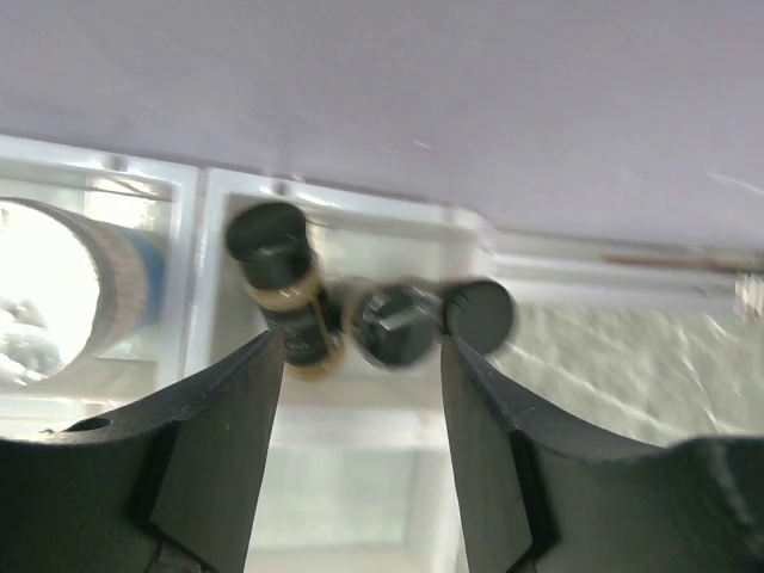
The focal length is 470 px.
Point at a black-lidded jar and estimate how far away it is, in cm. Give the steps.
Pixel: (266, 238)
Endpoints: (256, 301), (321, 281)
Size in the image = sqrt((321 - 256)^2 + (301 - 281)^2) = 68 px
Actual size ≈ 3.4 cm
Distance = focal length * actual size / size in the image = 470 * 3.4 / 68 = 23.5 cm
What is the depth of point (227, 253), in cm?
22.6
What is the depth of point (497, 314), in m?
0.23
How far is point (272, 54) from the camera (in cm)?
10.2
